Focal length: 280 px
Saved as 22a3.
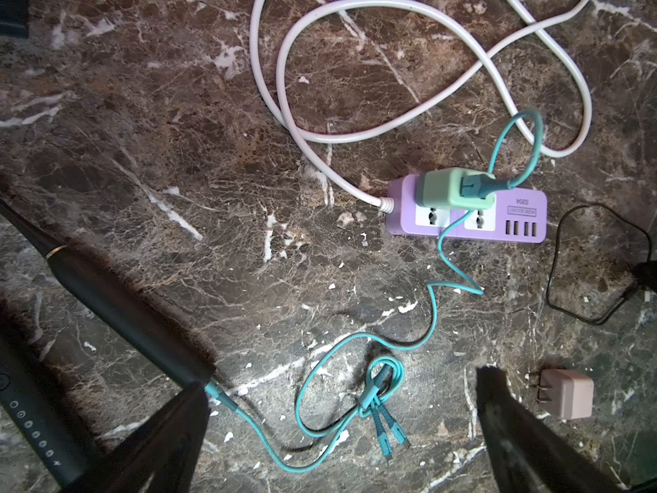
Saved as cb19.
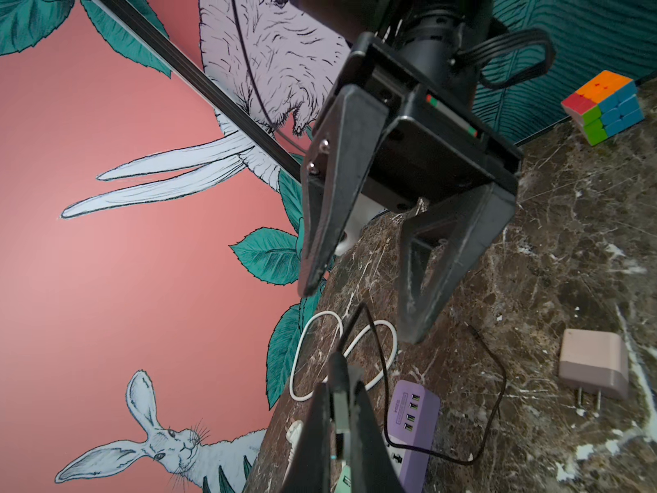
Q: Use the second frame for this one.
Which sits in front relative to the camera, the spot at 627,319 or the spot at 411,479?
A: That would be the spot at 627,319.
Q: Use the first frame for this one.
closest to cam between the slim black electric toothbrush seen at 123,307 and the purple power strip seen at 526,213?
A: The slim black electric toothbrush, by the look of it.
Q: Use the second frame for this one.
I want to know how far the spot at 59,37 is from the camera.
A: Roughly 60.8 cm from the viewpoint.
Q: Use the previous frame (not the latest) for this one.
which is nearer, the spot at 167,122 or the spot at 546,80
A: The spot at 167,122 is nearer.
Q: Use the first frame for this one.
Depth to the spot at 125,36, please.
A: Its depth is about 21.8 cm.
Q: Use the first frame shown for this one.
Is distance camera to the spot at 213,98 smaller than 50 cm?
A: yes
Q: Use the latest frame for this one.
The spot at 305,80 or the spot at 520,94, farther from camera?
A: The spot at 305,80 lies farther out.
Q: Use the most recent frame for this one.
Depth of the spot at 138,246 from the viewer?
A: Roughly 59.8 cm from the viewpoint.
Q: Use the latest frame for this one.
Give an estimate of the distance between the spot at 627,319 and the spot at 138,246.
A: They're about 76.5 cm apart.
